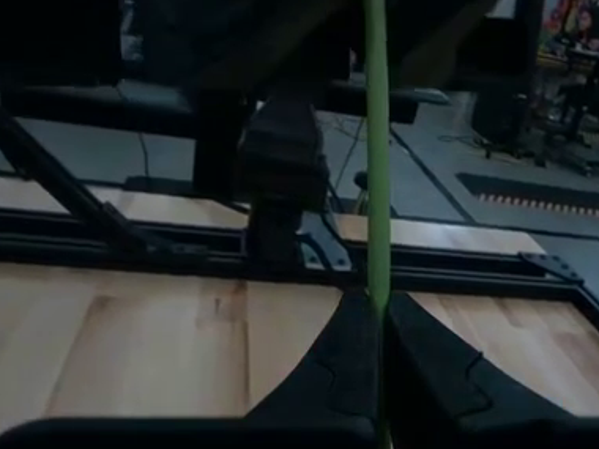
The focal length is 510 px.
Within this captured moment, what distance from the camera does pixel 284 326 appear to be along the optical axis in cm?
46.3

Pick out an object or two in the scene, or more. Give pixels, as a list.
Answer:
- thin green stem (377, 257)

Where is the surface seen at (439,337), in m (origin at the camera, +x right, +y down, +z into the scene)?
(0.022, 0.018, 0.079)

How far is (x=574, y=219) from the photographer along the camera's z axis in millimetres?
3142

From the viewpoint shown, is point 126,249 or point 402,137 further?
point 402,137

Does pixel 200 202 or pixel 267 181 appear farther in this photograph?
pixel 200 202

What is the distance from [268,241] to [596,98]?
458.2cm

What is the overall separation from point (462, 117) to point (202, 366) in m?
5.016

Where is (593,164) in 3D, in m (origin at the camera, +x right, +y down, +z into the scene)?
(2.577, -0.524, 4.283)

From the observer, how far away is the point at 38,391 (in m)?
0.360

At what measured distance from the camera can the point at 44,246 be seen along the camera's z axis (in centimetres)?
49.2

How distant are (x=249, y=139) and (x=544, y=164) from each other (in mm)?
4218

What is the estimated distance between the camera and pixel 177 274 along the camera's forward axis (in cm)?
51.1

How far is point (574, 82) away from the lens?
4216 millimetres

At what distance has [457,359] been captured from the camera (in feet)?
0.235

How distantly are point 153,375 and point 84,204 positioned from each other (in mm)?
182

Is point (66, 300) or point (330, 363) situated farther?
point (66, 300)

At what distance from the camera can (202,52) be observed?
0.127m
